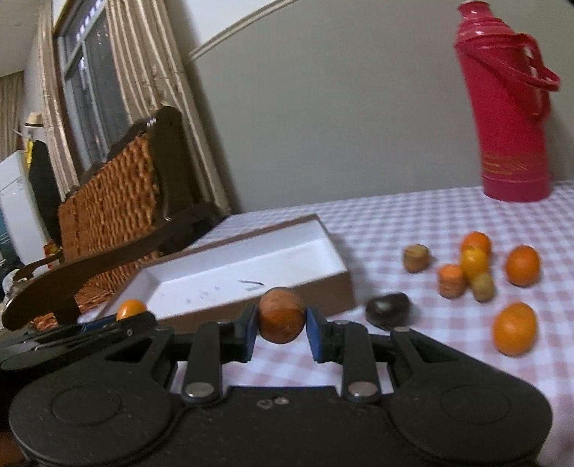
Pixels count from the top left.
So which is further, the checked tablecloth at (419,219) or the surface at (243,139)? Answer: It's the surface at (243,139).
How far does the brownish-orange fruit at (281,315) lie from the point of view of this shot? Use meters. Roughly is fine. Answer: 0.13 meters.
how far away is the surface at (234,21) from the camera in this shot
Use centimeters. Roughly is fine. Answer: Depth: 63 centimeters.
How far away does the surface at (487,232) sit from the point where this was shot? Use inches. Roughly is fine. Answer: 12 inches from the camera.
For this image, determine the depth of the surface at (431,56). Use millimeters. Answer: Looks like 437 millimeters.
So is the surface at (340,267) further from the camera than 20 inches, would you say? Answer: No
